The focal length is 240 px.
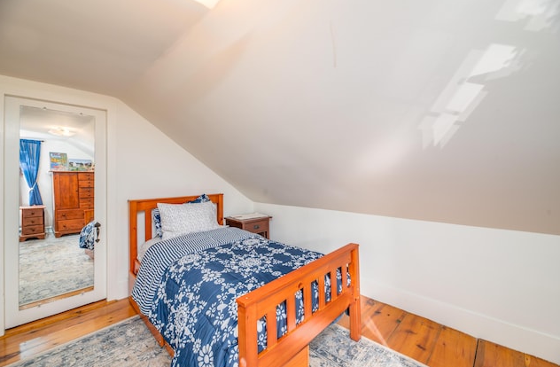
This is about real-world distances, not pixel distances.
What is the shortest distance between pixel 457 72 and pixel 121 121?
2.92m

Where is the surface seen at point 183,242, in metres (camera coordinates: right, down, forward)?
(-0.89, 0.55, 2.24)

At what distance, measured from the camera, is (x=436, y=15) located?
912 millimetres

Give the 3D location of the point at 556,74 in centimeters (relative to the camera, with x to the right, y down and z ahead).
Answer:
(107, -42, 92)

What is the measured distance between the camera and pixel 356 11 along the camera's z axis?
3.26 ft

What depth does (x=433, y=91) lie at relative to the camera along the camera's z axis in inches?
45.6

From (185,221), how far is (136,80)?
1.39 m

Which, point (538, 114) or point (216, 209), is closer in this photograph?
point (538, 114)

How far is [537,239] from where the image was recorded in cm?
175

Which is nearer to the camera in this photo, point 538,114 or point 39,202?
point 538,114

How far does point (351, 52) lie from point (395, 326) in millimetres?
2221

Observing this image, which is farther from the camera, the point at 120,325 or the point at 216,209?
the point at 216,209

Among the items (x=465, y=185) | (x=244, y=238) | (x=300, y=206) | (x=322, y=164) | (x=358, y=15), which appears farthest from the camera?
(x=300, y=206)

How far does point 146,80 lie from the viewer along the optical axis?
6.52 ft

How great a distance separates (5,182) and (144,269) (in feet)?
4.46

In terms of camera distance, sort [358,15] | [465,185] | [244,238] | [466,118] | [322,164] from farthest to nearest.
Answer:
[244,238] → [322,164] → [465,185] → [466,118] → [358,15]

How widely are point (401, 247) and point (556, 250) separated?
40.8 inches

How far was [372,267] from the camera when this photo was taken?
2603 millimetres

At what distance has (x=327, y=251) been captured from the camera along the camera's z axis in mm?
2997

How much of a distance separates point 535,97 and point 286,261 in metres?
1.70

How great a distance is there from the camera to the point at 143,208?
2690mm

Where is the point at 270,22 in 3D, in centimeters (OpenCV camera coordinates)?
(-4, -78, 116)

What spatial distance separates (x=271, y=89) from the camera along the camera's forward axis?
1.56 meters
